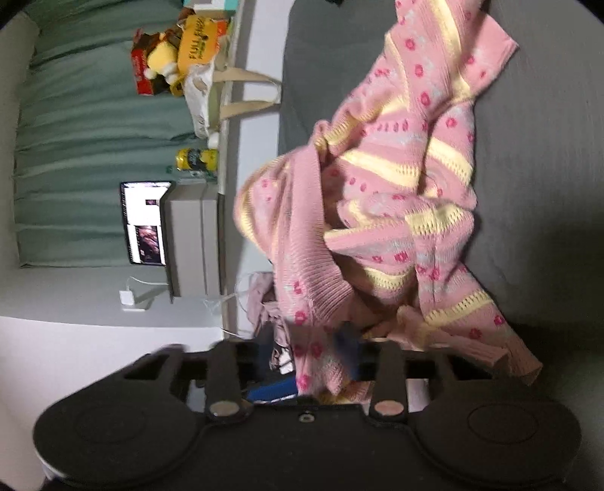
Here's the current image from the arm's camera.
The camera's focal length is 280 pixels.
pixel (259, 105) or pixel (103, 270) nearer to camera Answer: pixel (259, 105)
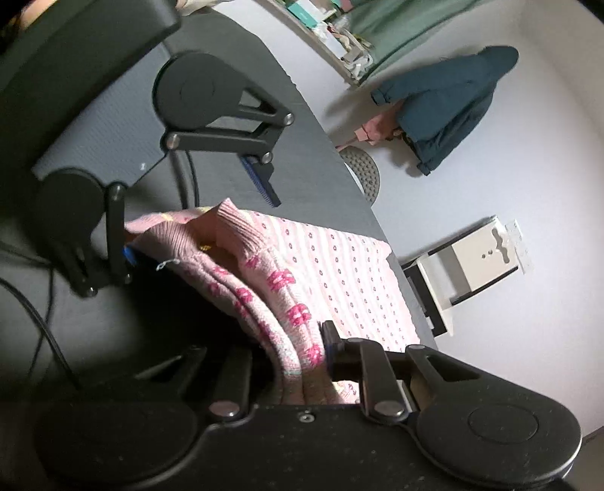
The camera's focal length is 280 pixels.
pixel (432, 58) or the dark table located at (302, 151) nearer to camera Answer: the dark table located at (302, 151)
